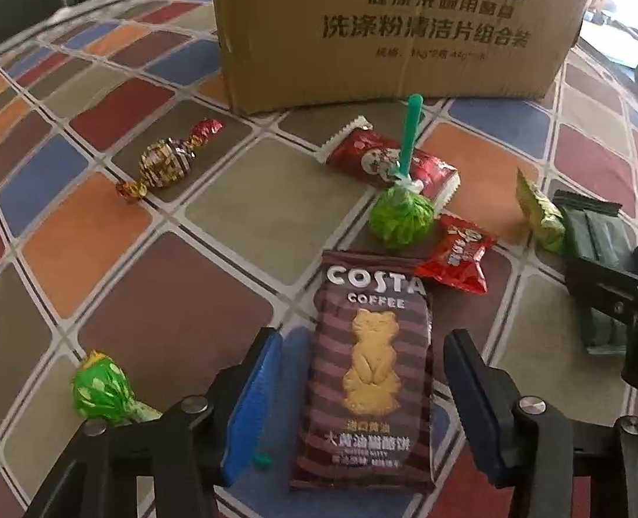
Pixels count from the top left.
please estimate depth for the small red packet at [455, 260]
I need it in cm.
13.0 cm.
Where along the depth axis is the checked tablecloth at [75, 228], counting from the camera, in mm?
159 mm.
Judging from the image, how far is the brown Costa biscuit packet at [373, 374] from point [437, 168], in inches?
3.8 in.
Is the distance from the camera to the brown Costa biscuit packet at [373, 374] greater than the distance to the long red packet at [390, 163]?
No.
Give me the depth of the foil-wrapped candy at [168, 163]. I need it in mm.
160 mm.
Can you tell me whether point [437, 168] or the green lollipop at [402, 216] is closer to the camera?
The green lollipop at [402, 216].
